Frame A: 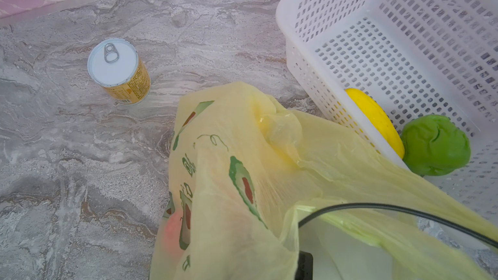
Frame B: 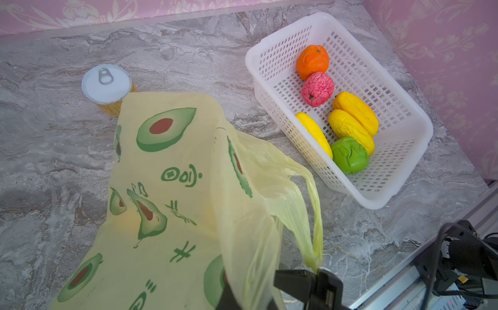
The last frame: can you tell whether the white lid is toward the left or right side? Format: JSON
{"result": "left"}

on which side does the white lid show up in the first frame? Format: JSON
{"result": "left"}

